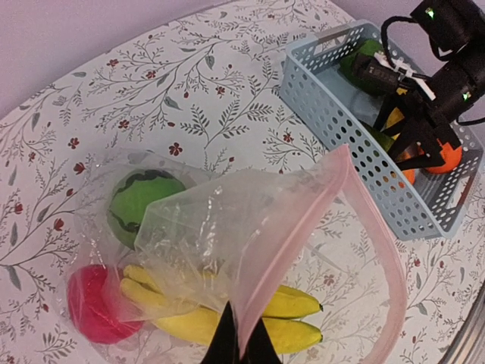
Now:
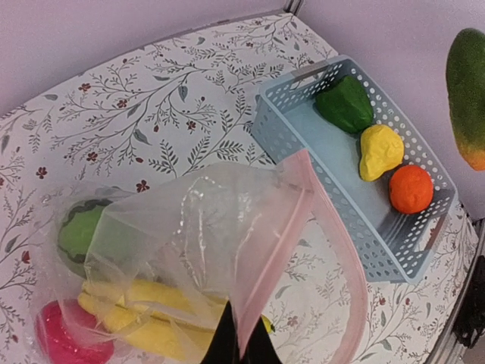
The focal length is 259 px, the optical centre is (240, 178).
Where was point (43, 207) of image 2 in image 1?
[76, 175]
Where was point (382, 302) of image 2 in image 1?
[417, 264]
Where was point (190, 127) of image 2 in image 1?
[219, 92]
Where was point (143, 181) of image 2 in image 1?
[176, 144]
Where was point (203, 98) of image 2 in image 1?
[230, 66]
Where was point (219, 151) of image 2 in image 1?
[249, 113]
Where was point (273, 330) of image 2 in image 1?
[309, 290]
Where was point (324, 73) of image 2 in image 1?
[346, 37]
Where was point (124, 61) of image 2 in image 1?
[150, 36]
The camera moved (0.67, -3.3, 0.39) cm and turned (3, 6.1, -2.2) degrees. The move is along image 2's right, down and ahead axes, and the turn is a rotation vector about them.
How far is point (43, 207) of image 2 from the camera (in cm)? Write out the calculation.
In image 1: (76, 175)
Lens distortion: too large to triangulate
Depth by eye ≈ 24.9 cm
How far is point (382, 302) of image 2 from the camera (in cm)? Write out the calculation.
In image 1: (417, 264)
Lens distortion: too large to triangulate
Depth by eye ≈ 29.7 cm
